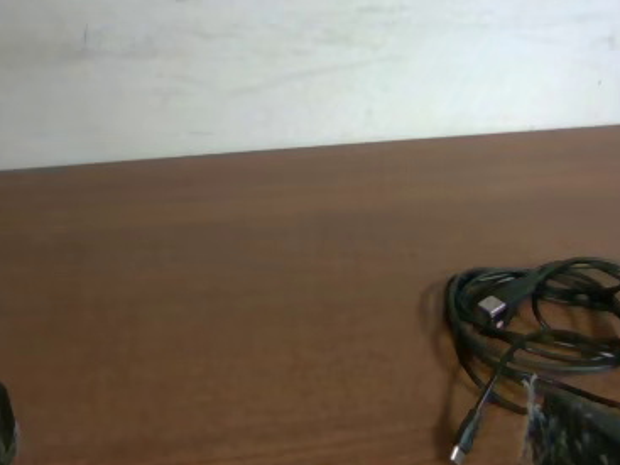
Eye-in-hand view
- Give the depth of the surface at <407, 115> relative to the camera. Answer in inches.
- 24.6 inches
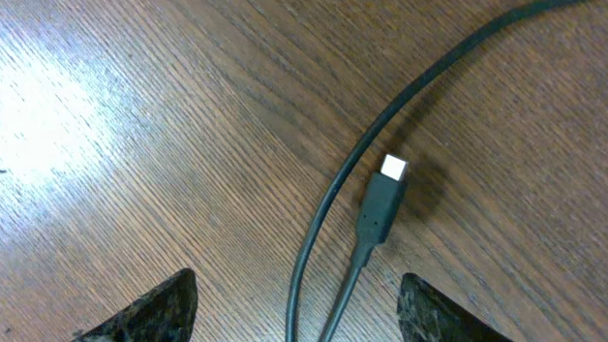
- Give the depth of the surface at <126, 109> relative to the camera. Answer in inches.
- 5.2 inches
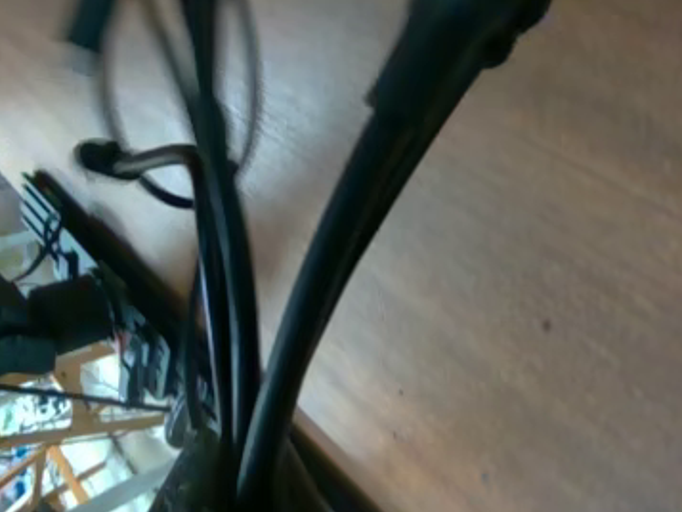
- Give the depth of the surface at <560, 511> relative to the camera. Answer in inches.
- 12.3 inches
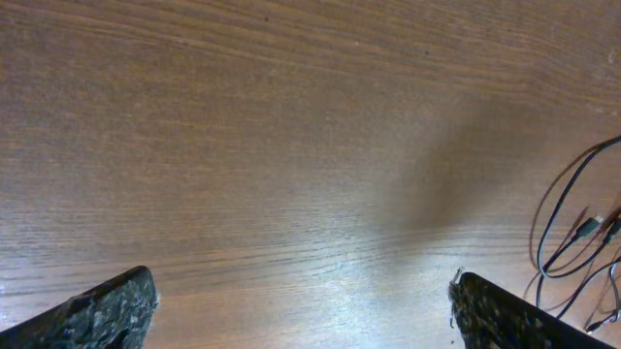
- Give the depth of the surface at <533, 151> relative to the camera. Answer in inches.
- 12.5 inches
